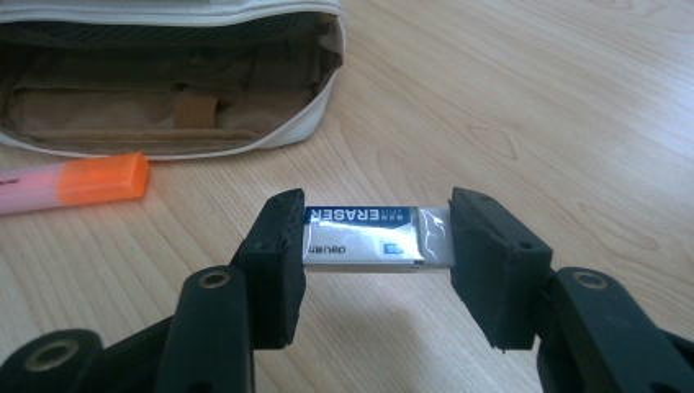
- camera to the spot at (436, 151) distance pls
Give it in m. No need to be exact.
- 0.20 meters.
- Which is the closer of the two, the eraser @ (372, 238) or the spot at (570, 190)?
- The eraser @ (372, 238).
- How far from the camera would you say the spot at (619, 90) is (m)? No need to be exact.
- 0.21 meters.
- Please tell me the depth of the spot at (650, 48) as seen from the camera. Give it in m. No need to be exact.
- 0.23 meters.
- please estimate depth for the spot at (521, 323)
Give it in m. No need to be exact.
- 0.07 meters.
